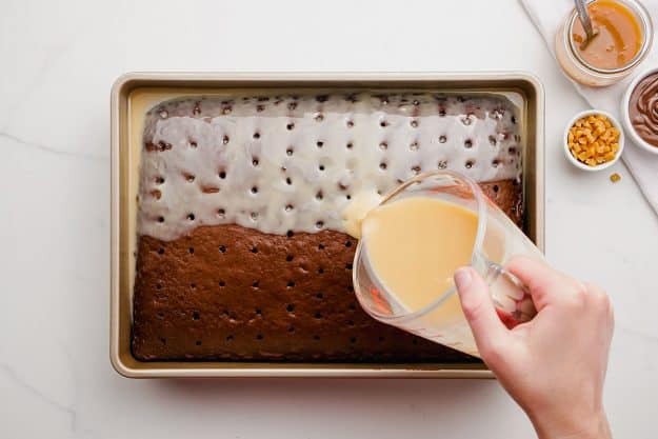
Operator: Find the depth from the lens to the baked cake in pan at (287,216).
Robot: 83.3 cm
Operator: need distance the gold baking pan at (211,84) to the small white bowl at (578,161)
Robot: 32.3 cm
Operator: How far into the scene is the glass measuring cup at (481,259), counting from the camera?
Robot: 66.7 cm
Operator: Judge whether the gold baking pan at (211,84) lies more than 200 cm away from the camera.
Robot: No
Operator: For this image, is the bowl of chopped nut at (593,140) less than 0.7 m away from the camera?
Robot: No
